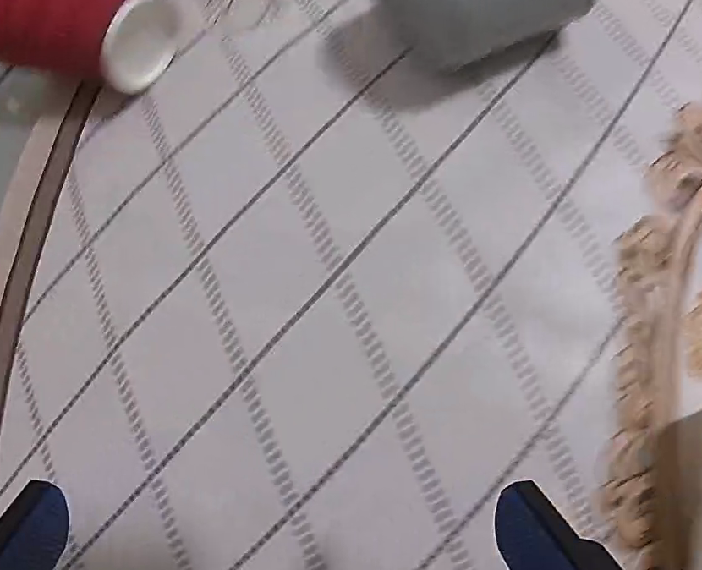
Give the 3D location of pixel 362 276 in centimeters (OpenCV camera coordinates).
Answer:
(0.5, -0.4, 23.4)

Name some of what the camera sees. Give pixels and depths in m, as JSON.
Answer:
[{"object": "red cup", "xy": [73, 20], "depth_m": 0.229}]

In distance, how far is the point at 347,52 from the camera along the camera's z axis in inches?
10.89

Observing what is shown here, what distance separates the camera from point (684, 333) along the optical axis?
0.215 m

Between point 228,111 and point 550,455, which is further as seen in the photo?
point 228,111

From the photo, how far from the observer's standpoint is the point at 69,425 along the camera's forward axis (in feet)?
0.729

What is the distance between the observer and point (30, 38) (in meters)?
0.235

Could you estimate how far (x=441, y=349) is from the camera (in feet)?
0.727

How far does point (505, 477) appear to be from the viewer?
7.98 inches

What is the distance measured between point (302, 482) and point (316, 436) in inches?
0.81

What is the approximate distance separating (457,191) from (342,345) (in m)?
0.092

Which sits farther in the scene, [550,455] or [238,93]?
[238,93]

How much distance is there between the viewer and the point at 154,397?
8.81 inches

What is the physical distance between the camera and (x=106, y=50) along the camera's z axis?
0.768 feet

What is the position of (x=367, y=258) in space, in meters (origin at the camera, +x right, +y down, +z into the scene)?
(0.008, -0.012, 0.237)

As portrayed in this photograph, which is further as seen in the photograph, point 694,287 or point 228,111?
point 228,111

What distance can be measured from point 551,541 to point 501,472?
125mm

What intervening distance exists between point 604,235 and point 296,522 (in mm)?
194
